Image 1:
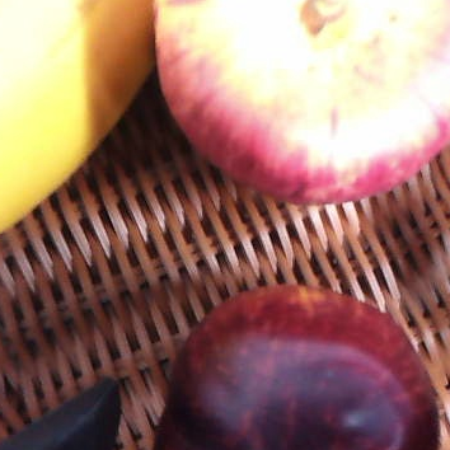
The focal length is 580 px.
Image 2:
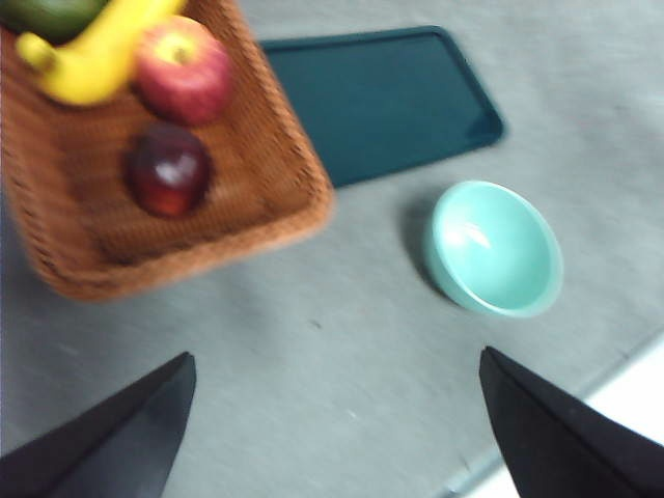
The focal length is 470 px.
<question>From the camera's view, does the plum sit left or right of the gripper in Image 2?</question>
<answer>left</answer>
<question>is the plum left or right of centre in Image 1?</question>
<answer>right</answer>
